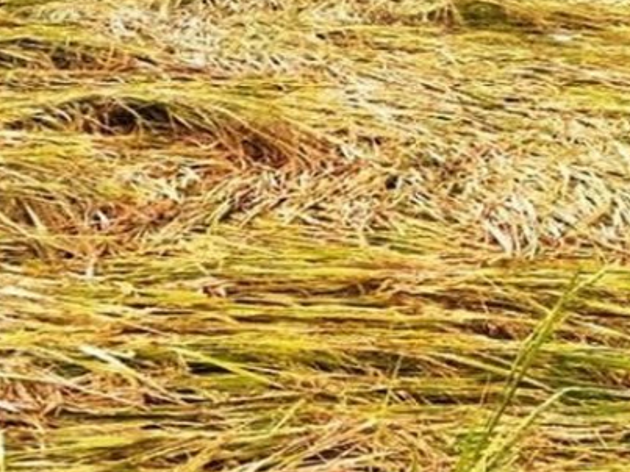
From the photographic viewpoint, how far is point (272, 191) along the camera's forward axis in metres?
2.56

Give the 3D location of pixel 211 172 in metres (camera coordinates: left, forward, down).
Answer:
(0.23, 2.70, -0.14)

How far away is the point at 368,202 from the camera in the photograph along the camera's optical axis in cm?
247

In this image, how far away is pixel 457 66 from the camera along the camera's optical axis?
141 inches

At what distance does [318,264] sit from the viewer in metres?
2.14

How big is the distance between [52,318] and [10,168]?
770 mm

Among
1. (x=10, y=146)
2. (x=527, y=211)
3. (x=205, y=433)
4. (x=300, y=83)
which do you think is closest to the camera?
(x=205, y=433)

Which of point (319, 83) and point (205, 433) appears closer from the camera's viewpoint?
point (205, 433)

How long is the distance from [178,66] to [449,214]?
1446 millimetres

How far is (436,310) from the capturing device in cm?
194

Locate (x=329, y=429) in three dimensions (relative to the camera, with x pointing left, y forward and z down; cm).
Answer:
(-2, 158, 25)

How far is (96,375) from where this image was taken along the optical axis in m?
1.76

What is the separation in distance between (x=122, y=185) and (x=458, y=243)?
771mm

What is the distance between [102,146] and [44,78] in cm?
69

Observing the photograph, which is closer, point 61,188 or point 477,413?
point 477,413

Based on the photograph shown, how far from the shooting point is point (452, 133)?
2.91 m

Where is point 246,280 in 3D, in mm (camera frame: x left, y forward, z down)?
(118, 2092, 76)

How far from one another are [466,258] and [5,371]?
32.9 inches

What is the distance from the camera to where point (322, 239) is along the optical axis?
7.46 ft

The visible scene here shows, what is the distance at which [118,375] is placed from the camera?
5.75 ft

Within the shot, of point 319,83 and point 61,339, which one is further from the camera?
point 319,83

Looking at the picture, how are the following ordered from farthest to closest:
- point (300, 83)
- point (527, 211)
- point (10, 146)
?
point (300, 83) > point (10, 146) > point (527, 211)

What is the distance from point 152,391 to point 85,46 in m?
2.24
